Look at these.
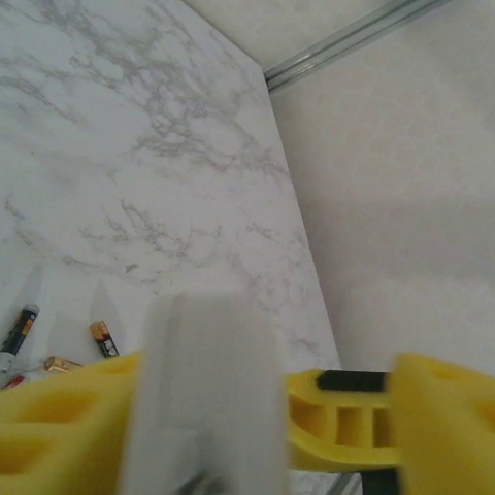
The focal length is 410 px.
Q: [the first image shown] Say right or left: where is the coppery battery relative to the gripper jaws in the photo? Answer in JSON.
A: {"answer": "left"}
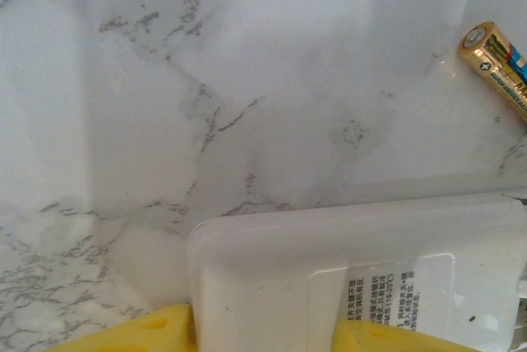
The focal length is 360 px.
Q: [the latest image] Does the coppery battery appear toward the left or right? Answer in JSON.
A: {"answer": "right"}
